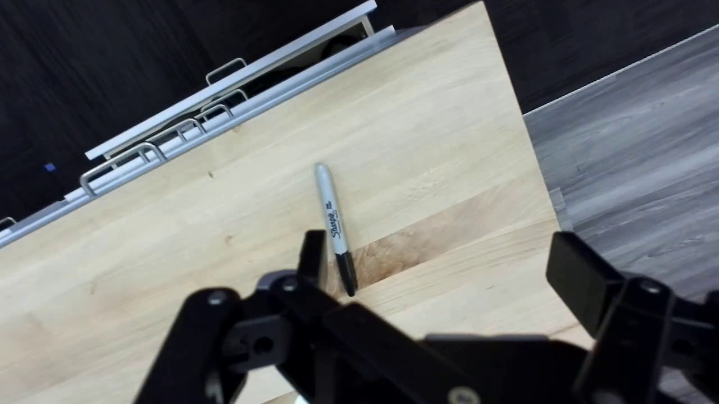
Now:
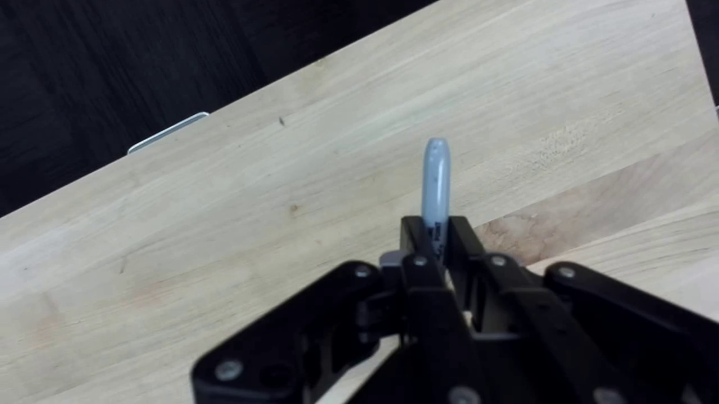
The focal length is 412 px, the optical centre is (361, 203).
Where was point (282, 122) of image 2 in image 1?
[211, 175]
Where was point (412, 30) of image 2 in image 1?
[307, 102]
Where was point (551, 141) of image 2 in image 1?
[420, 180]
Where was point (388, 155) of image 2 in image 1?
[299, 195]
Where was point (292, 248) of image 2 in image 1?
[230, 267]
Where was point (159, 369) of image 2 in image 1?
[135, 361]
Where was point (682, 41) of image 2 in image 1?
[509, 107]
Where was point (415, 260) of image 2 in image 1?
on the gripper
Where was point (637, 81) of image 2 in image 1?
[479, 136]
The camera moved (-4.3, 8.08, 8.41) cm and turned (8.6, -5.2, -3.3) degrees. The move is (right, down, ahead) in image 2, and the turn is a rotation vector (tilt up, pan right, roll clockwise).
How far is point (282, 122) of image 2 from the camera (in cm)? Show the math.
Same point in image 1: (211, 175)
Lens distortion: small
Without the rotation = (211, 175) rotated by (-8.6, 5.2, 3.3) degrees = (252, 230)
Parallax in y = 230 - 122 = 108 px
Pixels from centre = 230 - 203 = 27 px
Depth = (focal length * move down - pixels from centre * move ahead) / parallax = (412 * 8.08 - 27 * 8.41) / 108 = (3328.96 - 227.07) / 108 = 3101.89 / 108 = 28.7 cm
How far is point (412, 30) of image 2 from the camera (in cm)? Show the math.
Same point in image 1: (307, 102)
Lens distortion: small
Without the rotation = (307, 102) rotated by (-8.6, 5.2, 3.3) degrees = (350, 164)
Parallax in y = 164 - 30 = 134 px
Pixels from centre = 164 - 203 = -39 px
Depth = (focal length * move down - pixels from centre * move ahead) / parallax = (412 * 8.08 - (-39) * 8.41) / 134 = (3328.96 - (-327.99)) / 134 = 3656.95 / 134 = 27.3 cm
